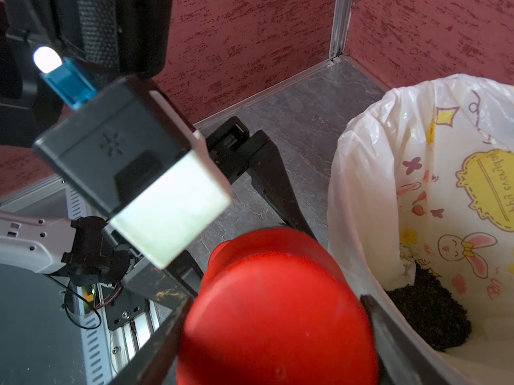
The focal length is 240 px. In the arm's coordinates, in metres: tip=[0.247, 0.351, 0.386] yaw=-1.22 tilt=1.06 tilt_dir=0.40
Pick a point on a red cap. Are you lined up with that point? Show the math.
Red cap: at (276, 334)
Spot straight below the gripper: (275, 313)
Error right in the image: about 0.002 m
Error up in the image: about -0.008 m
Image right, in the arm's axes = (cos(yaw), sin(yaw)) = (cos(-1.22), sin(-1.22)) = (0.344, -0.939)
Image up, in the arm's axes = (-sin(yaw), cos(yaw)) = (0.939, 0.344)
Move = error right * image right + error up * image up = 0.002 * (0.344, -0.939) + (-0.008) * (0.939, 0.344) = (-0.007, -0.005) m
Target = tip + move = (0.247, 0.351) + (-0.007, -0.005) = (0.240, 0.346) m
Distance to move = sqrt((-0.007)^2 + (-0.005)^2) = 0.009 m
Lined up (within 0.02 m)? 0.009 < 0.02, so yes
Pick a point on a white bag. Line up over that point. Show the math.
White bag: at (457, 169)
Spot straight below the gripper: (275, 313)
Error right in the image: about 0.195 m
Error up in the image: about 0.148 m
Image right, in the arm's axes = (cos(yaw), sin(yaw)) = (cos(-1.22), sin(-1.22)) = (0.344, -0.939)
Image up, in the arm's axes = (-sin(yaw), cos(yaw)) = (0.939, 0.344)
Move = error right * image right + error up * image up = 0.195 * (0.344, -0.939) + 0.148 * (0.939, 0.344) = (0.206, -0.132) m
Target = tip + move = (0.247, 0.351) + (0.206, -0.132) = (0.453, 0.219) m
Distance to move = sqrt(0.206^2 + (-0.132)^2) = 0.245 m
Lined up before moving (within 0.02 m)? 0.245 >= 0.02, so no
